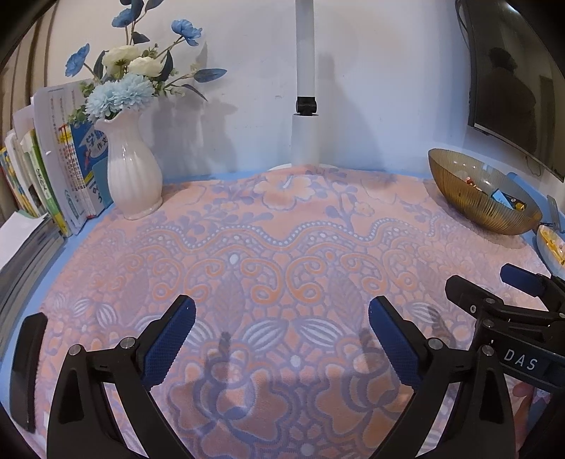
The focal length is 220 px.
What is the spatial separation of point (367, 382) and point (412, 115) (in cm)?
49.8

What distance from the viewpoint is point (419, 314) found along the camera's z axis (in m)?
0.150

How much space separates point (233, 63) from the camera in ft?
0.999

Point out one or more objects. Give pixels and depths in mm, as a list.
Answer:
- white lamp post (305,106): 296 mm
- white vase (132,170): 247 mm

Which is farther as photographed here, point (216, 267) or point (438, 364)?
point (216, 267)

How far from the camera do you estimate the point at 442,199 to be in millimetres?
304

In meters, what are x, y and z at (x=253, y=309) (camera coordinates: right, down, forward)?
(-0.021, 0.060, 0.168)

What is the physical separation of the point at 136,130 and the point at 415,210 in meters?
0.432

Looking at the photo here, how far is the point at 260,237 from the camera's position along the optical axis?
24.1 cm

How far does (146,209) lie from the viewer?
0.291m

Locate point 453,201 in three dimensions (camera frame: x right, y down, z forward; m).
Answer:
(0.274, -0.053, 0.258)

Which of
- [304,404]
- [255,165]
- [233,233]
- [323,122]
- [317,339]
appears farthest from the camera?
[255,165]

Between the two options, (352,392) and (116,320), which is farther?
(116,320)

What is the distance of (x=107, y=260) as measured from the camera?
0.689ft

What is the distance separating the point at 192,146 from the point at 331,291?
39.6 cm

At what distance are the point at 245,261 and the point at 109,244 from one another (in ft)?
0.686

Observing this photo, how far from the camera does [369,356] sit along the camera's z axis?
0.421 ft

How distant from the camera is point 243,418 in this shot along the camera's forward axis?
0.098 m
